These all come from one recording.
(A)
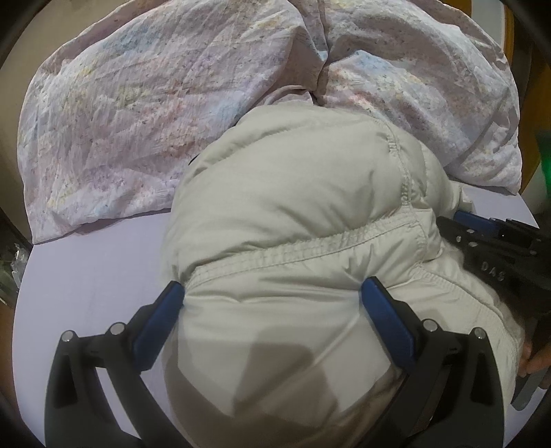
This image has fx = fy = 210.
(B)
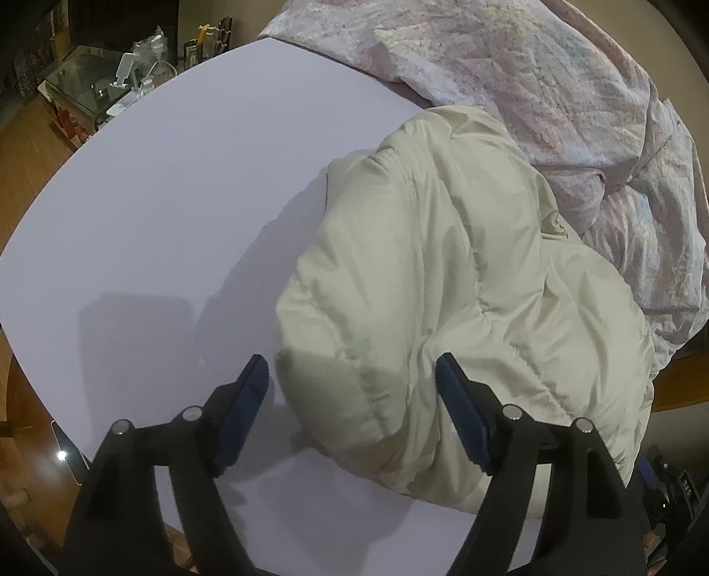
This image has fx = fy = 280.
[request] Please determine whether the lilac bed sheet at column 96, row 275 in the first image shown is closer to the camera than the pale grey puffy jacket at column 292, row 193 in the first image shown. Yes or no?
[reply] no
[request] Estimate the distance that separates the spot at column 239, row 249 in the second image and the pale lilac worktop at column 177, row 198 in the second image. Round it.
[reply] about 7 cm
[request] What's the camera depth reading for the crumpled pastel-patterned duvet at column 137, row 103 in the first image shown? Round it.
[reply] about 17 cm
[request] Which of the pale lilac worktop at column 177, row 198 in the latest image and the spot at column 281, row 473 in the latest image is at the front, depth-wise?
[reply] the spot at column 281, row 473 in the latest image
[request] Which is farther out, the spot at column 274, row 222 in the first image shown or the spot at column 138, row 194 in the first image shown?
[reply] the spot at column 138, row 194 in the first image shown
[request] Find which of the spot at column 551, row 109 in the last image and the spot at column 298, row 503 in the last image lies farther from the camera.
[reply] the spot at column 551, row 109 in the last image
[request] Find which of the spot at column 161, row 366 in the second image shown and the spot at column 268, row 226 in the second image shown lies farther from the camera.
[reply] the spot at column 268, row 226 in the second image shown
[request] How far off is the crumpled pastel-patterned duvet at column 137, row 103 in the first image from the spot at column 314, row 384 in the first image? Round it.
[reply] about 28 cm
